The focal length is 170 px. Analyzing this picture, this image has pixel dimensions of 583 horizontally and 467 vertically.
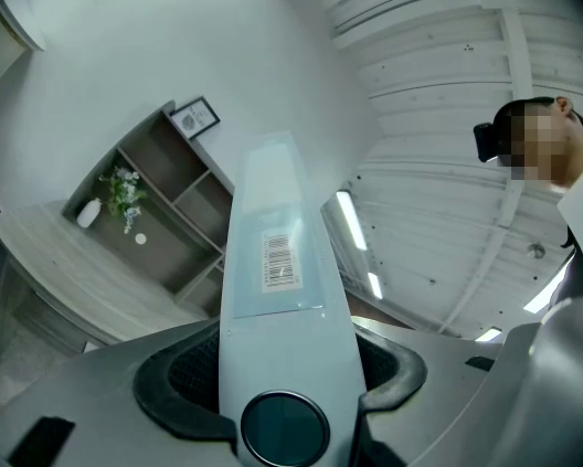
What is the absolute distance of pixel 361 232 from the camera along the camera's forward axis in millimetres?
2420

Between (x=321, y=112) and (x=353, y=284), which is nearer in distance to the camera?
(x=321, y=112)

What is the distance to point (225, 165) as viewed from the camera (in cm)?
74.9

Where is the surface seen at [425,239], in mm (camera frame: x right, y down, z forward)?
(1944, 71, 2085)

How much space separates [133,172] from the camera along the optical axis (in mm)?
432

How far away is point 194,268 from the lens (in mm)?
752

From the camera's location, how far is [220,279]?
878 mm

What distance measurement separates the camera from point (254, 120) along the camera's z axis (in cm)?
77.2

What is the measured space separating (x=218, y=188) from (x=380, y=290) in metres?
4.410

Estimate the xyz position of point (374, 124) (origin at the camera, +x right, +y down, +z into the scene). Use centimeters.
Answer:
(83.4, -107.8, 140.6)

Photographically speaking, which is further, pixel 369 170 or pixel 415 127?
pixel 369 170

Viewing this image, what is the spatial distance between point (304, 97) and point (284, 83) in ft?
0.526

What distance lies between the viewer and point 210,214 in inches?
30.03

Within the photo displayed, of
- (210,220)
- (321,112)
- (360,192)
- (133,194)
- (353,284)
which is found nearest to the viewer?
(133,194)

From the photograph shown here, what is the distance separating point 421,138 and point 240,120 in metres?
1.616

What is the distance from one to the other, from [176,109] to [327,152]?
0.957m

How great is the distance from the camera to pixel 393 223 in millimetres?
2376
